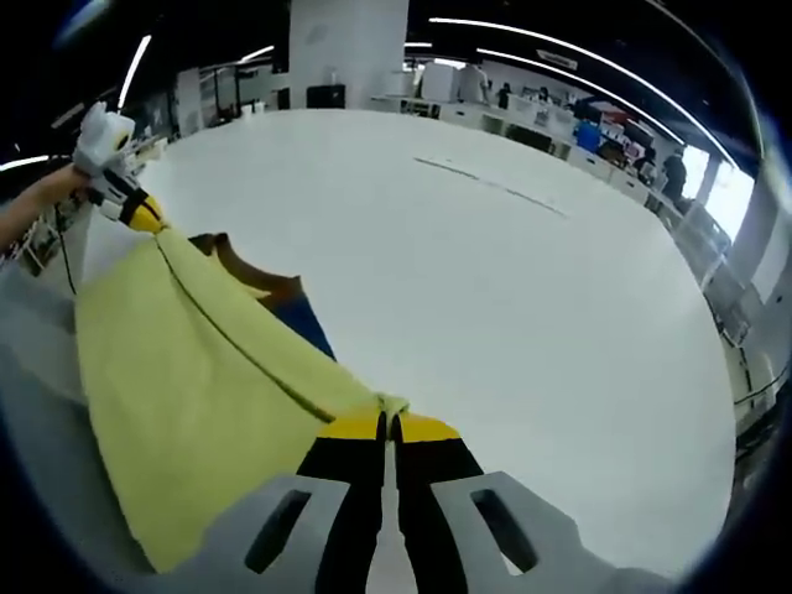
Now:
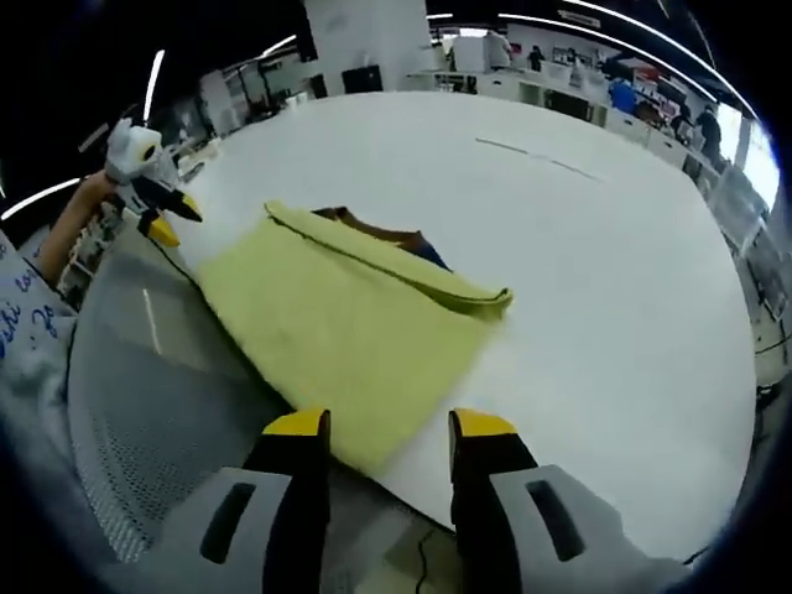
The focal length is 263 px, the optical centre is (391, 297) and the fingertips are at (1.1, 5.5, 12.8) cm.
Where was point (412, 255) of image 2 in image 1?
[270, 314]
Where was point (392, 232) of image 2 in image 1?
[268, 275]
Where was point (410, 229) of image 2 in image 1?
[290, 273]
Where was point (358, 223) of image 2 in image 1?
[233, 258]
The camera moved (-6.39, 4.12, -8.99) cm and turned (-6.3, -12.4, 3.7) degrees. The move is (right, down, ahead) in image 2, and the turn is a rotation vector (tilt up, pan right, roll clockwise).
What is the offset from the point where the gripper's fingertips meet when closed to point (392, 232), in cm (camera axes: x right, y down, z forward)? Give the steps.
Same point in image 1: (268, 275)
Lens distortion: too large to triangulate
Estimated depth ≈ 30.3 cm
Right of the camera ≈ 0.2 cm
Down from the camera ≈ -7.7 cm
From the fingertips = (right, down, depth) − fingertips = (0.2, -7.7, 30.3) − (1.1, 5.5, 12.8) = (-0.9, -13.2, 17.5) cm
Would closing now pinch that exact spot? no
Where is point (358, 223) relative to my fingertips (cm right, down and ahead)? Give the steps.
Same point in image 1: (233, 258)
Lens distortion: too large to triangulate
Estimated depth ≈ 32.4 cm
Right of the camera ≈ -4.2 cm
Down from the camera ≈ -9.5 cm
From the fingertips = (right, down, depth) − fingertips = (-4.2, -9.5, 32.4) − (1.1, 5.5, 12.8) = (-5.3, -15.0, 19.6) cm
Would closing now pinch that exact spot? no
